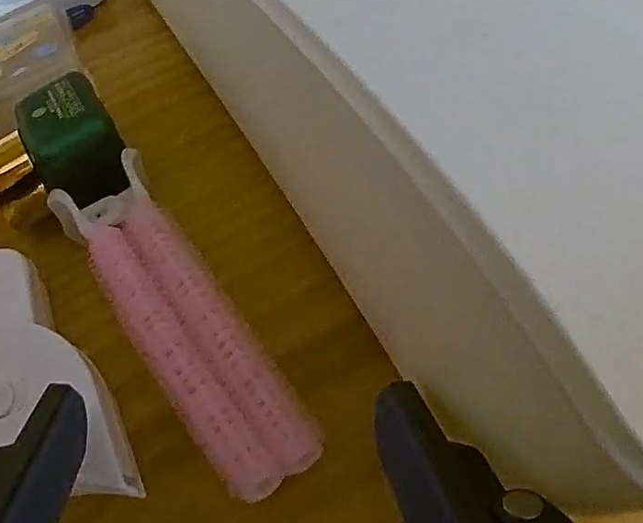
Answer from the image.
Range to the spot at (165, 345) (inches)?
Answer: 5 in.
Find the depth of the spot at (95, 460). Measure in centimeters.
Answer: 12 cm.
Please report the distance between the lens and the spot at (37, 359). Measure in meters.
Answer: 0.13 m.
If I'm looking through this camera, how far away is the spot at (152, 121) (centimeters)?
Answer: 20 cm.
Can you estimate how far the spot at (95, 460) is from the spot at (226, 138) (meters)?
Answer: 0.12 m.
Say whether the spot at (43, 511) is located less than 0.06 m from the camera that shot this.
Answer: No.
